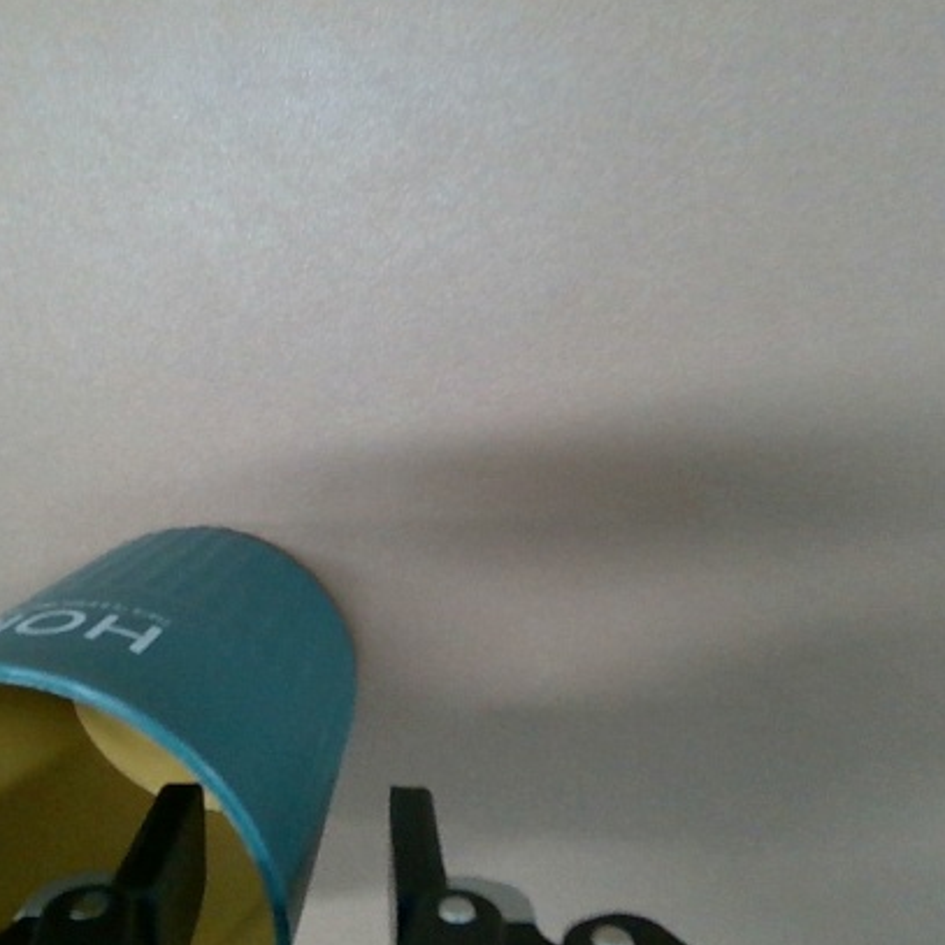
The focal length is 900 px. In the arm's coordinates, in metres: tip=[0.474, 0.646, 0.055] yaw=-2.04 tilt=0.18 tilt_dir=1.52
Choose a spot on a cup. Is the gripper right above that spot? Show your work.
Cup: pixel (110, 765)
Spot straight below the gripper: (299, 839)
Error right in the picture ≈ -0.061 m
Error up in the picture ≈ -0.015 m, ignoring height (the point only appears above the landing spot because of the viewpoint)
Picture right, in the arm's axes = (cos(yaw), sin(yaw)) = (cos(-2.04), sin(-2.04)) = (-0.452, -0.892)
Picture up, in the arm's axes = (-sin(yaw), cos(yaw)) = (0.892, -0.452)
Move = error right · picture right + error up · picture up = -0.061 · (-0.452, -0.892) + (-0.015) · (0.892, -0.452) = (0.014, 0.061) m
New position = tip + move = (0.474, 0.646) + (0.014, 0.061) = (0.488, 0.707) m
Length of the move = √(0.014² + 0.061²) = 0.063 m
Lined up (within 0.02 m)? 0.063 ≥ 0.02, so no
